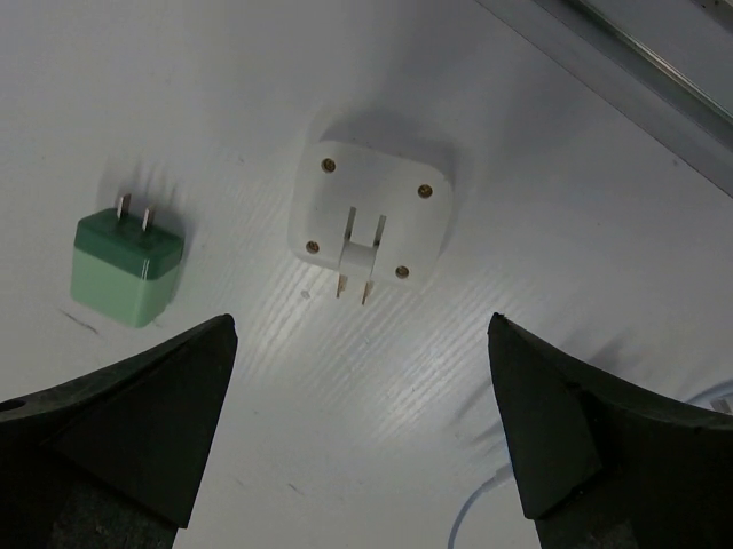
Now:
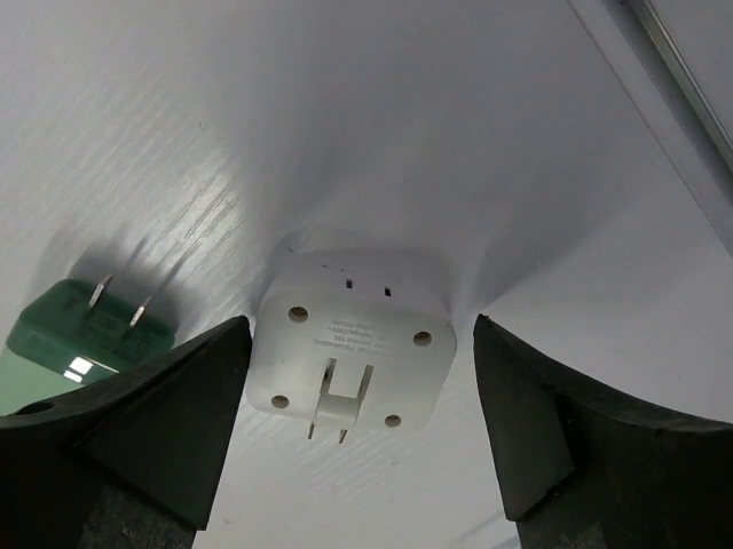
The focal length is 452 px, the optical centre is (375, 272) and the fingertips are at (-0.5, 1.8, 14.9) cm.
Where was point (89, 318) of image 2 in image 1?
[122, 225]
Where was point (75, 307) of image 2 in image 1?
[113, 220]
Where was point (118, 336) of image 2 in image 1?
[138, 236]
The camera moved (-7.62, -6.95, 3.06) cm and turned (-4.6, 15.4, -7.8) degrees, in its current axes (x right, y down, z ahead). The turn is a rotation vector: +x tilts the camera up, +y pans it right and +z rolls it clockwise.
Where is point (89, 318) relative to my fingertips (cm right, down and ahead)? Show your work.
In image 1: (122, 225)
Lens distortion: small
With the camera's turn undone = (122, 225) rotated by (4.6, -15.4, 7.8) degrees = (-63, 121)
Shift in y = 121 − 318 = -197 px
Pixels from centre = 121 − 272 = -151 px
Depth = (focal length × move down − pixels from centre × move ahead) ÷ shift = (452 × (-6.95) − (-151) × 3.06) ÷ (-197) = (-3141.4 − (-462.06)) ÷ (-197) = -2679.34 ÷ (-197) = 13.6 cm
Right of the camera = (x − centre x) × depth ÷ focal length = (89 − 375) × 13.6 ÷ 452 = -8.6 cm
Down from the camera = (y − centre y) × depth ÷ focal length = (318 − 272) × 13.6 ÷ 452 = 1.4 cm
From the fingertips = (right, down, depth) − fingertips = (-8.6, 1.4, 13.6) − (-0.5, 1.8, 14.9) = (-8.1, -0.4, -1.3) cm
Would the fingertips close on that exact spot? no
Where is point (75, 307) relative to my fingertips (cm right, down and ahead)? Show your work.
In image 1: (113, 220)
Lens distortion: small
With the camera's turn undone = (113, 220) rotated by (4.6, -15.4, 7.8) degrees = (-76, 112)
Shift in y = 112 − 307 = -195 px
Pixels from centre = 112 − 272 = -160 px
Depth = (focal length × move down − pixels from centre × move ahead) ÷ shift = (452 × (-6.95) − (-160) × 3.06) ÷ (-195) = (-3141.4 − (-489.6)) ÷ (-195) = -2651.8 ÷ (-195) = 13.6 cm
Right of the camera ≈ -9.2 cm
Down from the camera ≈ 1.1 cm
From the fingertips = (right, down, depth) − fingertips = (-9.2, 1.1, 13.6) − (-0.5, 1.8, 14.9) = (-8.7, -0.7, -1.3) cm
Would the fingertips close on that exact spot? no
